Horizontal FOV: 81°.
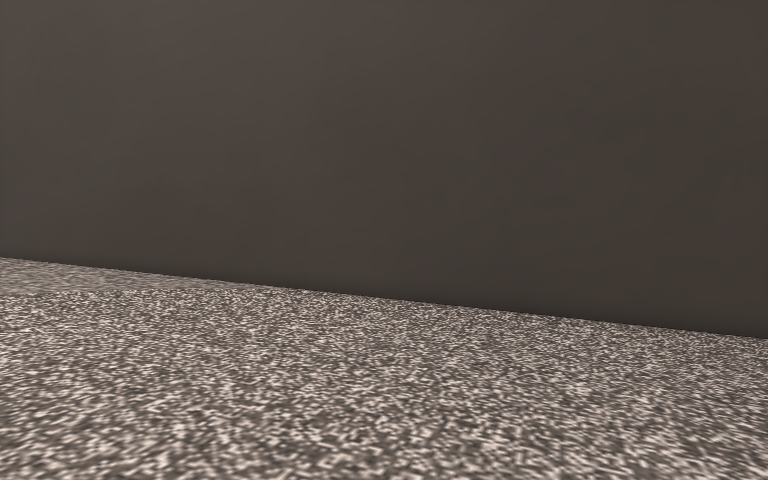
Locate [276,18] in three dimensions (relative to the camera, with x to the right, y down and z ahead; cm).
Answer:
(-23.1, -47.7, 96.9)

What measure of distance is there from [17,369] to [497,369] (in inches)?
17.64

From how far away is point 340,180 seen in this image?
91.9 cm

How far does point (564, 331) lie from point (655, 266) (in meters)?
0.202

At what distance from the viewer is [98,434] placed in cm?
28.9

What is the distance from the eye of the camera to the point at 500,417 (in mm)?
344

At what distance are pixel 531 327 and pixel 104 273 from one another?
3.184 feet

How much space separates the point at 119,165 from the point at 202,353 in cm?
87.9

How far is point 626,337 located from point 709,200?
25.9 cm

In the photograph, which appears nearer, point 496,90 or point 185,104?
point 496,90

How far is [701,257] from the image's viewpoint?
0.698 metres

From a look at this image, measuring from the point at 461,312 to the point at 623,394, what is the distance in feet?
1.239

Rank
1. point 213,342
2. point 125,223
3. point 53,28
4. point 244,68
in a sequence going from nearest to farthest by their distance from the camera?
point 213,342 → point 244,68 → point 125,223 → point 53,28

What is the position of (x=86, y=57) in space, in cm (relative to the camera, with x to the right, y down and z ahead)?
(-77.9, -47.8, 117.9)

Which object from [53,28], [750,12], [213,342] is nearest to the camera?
[213,342]

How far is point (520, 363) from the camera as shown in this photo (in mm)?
489

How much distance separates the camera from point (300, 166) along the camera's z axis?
3.123 ft

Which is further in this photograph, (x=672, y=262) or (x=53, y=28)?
(x=53, y=28)

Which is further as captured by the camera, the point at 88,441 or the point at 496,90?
the point at 496,90

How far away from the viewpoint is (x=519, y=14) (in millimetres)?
790

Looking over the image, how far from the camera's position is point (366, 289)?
90.1 centimetres

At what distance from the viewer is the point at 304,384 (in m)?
0.396

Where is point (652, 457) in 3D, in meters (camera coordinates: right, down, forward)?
(0.174, 0.141, 0.292)
